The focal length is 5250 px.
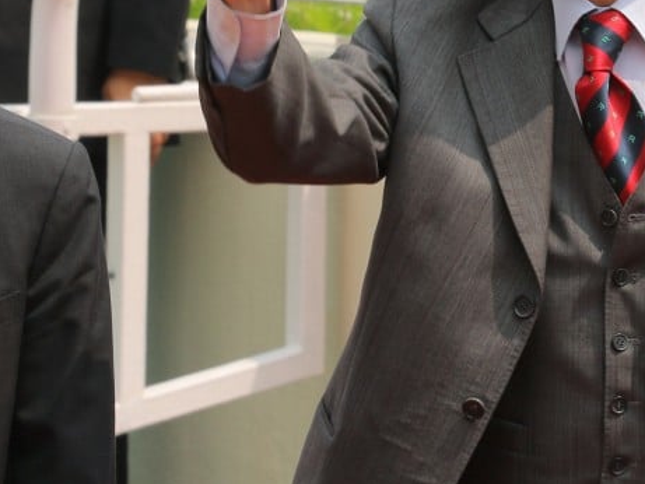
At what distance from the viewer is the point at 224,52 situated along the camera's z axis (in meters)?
5.32

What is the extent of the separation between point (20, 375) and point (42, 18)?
2250mm

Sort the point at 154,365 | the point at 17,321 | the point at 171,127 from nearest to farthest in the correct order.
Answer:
the point at 17,321 < the point at 171,127 < the point at 154,365

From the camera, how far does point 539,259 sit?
225 inches

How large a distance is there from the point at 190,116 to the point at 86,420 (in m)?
2.91

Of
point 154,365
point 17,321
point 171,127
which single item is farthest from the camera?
point 154,365

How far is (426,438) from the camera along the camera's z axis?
5.76 m

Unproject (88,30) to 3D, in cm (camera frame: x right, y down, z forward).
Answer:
(-41, -38, 931)

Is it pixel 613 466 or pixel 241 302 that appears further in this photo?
pixel 241 302

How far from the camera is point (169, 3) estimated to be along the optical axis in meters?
9.22

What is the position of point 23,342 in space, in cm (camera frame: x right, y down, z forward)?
(-32, 11, 569)

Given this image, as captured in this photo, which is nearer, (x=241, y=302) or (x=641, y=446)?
(x=641, y=446)

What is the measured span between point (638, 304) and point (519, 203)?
173mm

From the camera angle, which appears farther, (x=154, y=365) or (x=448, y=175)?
(x=154, y=365)

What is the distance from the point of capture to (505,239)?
5781mm

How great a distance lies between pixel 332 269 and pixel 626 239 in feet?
11.5

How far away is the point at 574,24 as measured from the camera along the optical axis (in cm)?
597

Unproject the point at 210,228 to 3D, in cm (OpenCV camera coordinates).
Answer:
(-21, -2, 984)

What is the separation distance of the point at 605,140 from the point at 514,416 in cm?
32

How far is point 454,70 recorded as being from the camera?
593 cm

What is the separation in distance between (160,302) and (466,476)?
13.7ft

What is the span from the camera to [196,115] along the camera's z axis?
338 inches

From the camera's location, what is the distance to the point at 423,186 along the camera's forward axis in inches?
229
